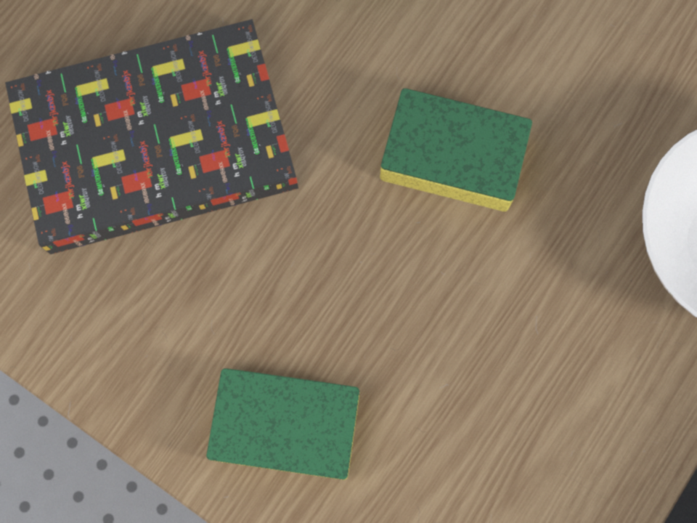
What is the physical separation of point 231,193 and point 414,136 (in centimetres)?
15.6

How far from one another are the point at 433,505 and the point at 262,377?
167 millimetres

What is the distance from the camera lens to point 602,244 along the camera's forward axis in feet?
2.608

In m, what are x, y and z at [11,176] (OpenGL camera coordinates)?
(-0.286, 0.072, -0.814)

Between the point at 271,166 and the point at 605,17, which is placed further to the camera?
the point at 605,17

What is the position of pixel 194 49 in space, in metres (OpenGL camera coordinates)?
(-0.129, 0.179, -0.806)

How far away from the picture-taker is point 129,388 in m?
0.771

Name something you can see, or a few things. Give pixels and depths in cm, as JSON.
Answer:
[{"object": "sponge", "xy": [283, 423], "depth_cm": 73.7}]

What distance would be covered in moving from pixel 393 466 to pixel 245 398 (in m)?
0.129

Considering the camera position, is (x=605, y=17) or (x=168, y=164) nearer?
(x=168, y=164)

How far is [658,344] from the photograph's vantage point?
775 mm

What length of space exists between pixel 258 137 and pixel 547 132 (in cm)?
24.7

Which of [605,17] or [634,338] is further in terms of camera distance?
[605,17]

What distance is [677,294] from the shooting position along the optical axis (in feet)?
2.377

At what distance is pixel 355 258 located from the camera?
2.605 ft

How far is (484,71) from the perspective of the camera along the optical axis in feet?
2.730

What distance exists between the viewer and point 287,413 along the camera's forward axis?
0.738m

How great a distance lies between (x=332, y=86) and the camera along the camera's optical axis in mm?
830
